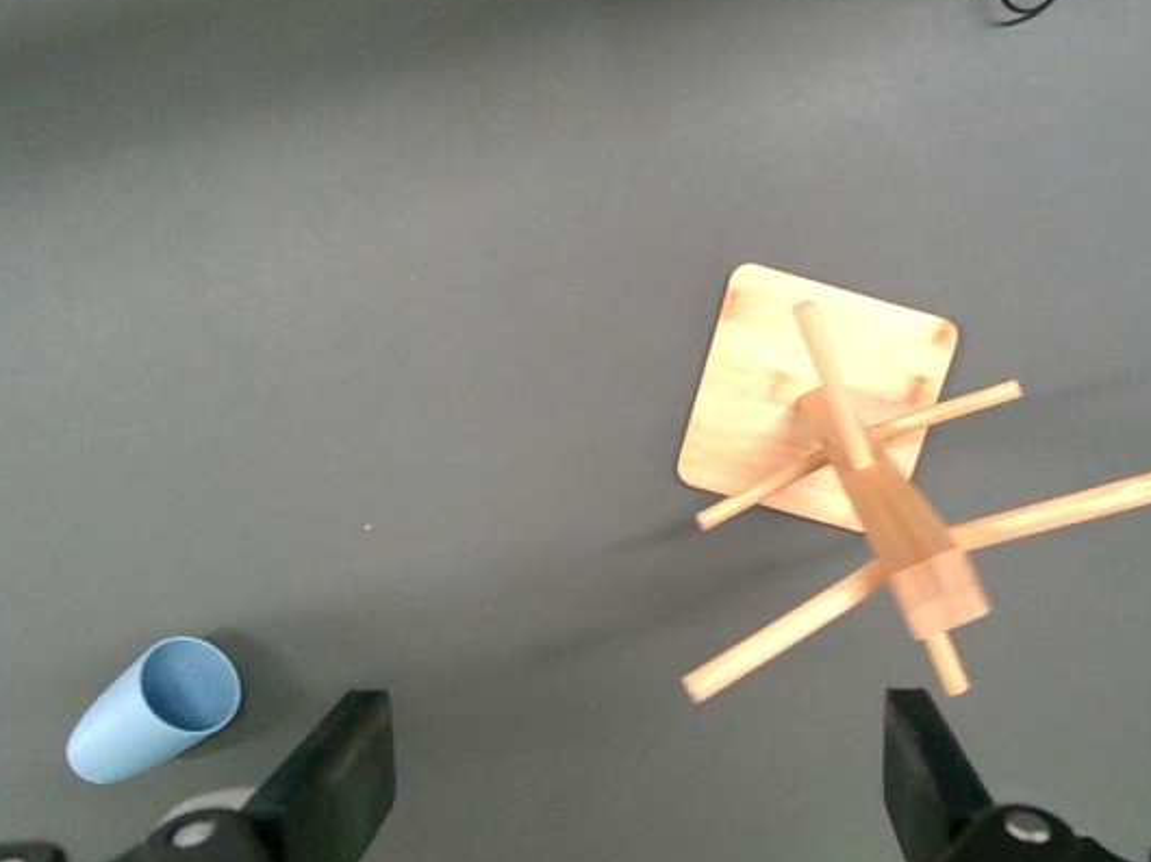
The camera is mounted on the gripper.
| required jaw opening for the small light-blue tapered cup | 7.1 cm |
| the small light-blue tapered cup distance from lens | 63.7 cm |
